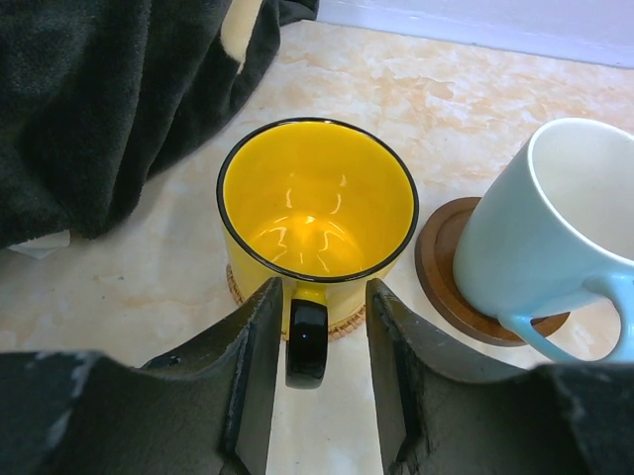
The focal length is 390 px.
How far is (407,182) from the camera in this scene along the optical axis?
17.7cm

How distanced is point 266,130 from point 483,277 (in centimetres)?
14.2

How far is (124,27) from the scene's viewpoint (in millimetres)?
164

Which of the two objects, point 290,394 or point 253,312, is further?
point 290,394

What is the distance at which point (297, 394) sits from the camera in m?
0.212

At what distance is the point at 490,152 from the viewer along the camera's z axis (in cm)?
33.0

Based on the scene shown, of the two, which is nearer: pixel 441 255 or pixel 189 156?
pixel 441 255

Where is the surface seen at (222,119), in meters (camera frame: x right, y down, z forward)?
(-0.073, -0.087, 0.284)

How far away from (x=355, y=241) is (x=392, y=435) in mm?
146

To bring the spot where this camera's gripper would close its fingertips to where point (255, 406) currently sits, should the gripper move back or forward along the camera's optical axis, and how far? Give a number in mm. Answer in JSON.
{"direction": "back", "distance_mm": 59}

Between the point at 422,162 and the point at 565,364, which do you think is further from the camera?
the point at 422,162

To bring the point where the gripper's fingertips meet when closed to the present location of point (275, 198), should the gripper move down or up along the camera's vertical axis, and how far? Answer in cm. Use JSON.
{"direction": "up", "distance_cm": 4.1}

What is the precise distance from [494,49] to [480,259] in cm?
31.1

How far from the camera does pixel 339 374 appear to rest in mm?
220

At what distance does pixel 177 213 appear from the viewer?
258 millimetres

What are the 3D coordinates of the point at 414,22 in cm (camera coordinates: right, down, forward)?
(10.1, -23.5, 41.8)

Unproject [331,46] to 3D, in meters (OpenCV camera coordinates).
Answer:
(0.009, -0.187, 0.374)

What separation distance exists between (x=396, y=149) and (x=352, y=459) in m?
0.226

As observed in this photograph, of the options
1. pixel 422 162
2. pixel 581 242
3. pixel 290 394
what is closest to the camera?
pixel 581 242

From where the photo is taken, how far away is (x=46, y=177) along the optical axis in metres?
0.186

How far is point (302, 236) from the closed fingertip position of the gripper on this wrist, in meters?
0.085

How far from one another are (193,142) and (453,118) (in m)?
0.225

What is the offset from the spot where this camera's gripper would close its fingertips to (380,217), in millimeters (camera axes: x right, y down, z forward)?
(29, -30, 48)

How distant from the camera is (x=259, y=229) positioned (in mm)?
215

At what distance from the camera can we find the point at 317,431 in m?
0.204

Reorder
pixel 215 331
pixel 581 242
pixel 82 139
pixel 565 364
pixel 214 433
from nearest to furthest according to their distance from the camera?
1. pixel 565 364
2. pixel 214 433
3. pixel 215 331
4. pixel 581 242
5. pixel 82 139
